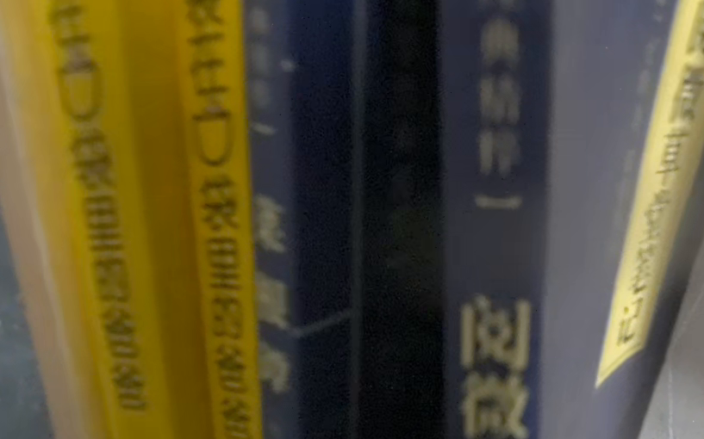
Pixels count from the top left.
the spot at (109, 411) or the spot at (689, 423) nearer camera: spot at (109, 411)
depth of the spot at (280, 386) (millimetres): 74
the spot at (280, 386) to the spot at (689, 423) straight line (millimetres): 378
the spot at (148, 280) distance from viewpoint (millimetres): 81
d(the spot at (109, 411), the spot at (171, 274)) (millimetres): 25
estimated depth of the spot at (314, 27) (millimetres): 62
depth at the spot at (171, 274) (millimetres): 81
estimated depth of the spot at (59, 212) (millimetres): 87
